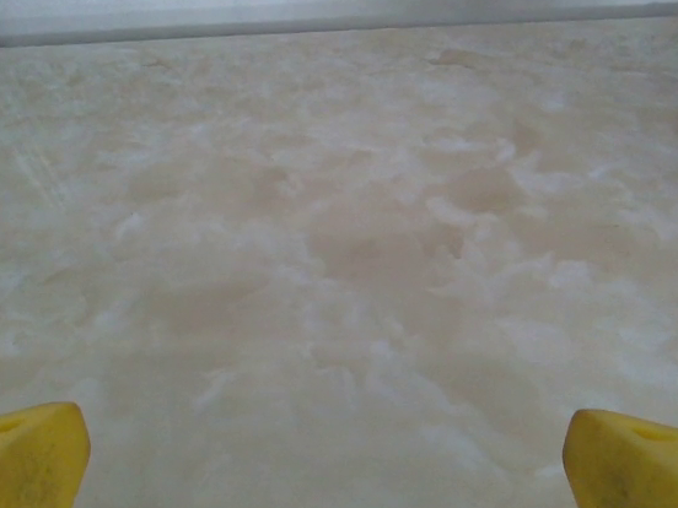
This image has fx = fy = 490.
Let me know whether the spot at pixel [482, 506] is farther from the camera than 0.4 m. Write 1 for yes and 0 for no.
0
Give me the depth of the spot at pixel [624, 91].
Roughly 0.309 m.
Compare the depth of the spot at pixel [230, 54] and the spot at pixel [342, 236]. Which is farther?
The spot at pixel [230, 54].
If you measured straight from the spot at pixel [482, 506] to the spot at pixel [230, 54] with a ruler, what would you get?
Roughly 0.338 m.
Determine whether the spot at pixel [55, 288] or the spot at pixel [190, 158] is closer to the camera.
The spot at pixel [55, 288].
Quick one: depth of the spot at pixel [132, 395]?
Roughly 0.174 m.
